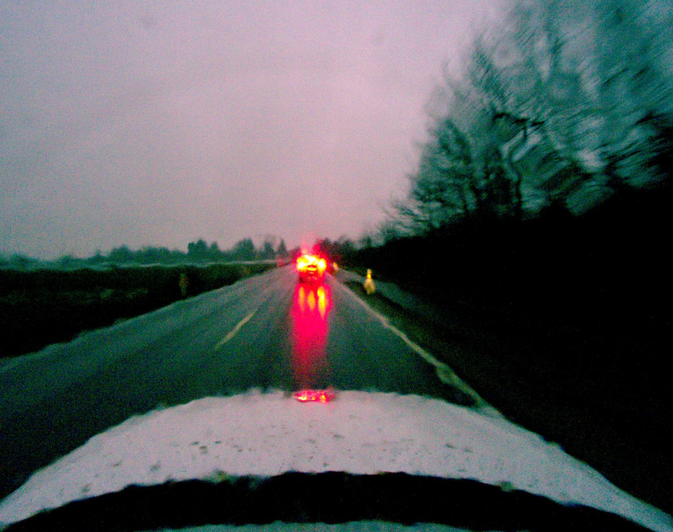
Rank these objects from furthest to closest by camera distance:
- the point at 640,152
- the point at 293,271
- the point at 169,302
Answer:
the point at 293,271 > the point at 169,302 > the point at 640,152

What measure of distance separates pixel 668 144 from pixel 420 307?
296 inches

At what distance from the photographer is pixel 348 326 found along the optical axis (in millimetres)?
7946

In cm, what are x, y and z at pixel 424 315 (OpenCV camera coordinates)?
(250, 139, 1048)

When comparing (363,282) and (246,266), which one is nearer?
(363,282)

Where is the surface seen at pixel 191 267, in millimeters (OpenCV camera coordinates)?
(-11620, 97, 27652)

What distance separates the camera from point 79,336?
26.3 feet

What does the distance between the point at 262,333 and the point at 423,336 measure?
3261 mm

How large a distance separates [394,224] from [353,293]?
17.6m

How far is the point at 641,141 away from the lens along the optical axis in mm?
9640

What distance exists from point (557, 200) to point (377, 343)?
1018 cm

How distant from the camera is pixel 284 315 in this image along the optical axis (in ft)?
30.9

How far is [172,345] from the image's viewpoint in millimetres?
6309

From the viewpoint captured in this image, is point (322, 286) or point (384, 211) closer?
point (322, 286)

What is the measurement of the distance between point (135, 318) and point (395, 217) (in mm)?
25228

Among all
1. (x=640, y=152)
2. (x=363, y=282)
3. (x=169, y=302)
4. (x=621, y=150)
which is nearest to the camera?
(x=640, y=152)

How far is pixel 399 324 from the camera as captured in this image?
8.41m

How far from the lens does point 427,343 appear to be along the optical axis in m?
6.82

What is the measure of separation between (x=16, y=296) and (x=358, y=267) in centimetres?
3108

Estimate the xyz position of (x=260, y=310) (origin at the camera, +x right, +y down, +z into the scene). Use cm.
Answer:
(-221, 129, 1025)

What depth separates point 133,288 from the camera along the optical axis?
33.1m

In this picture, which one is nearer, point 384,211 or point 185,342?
point 185,342

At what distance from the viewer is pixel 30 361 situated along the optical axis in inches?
230
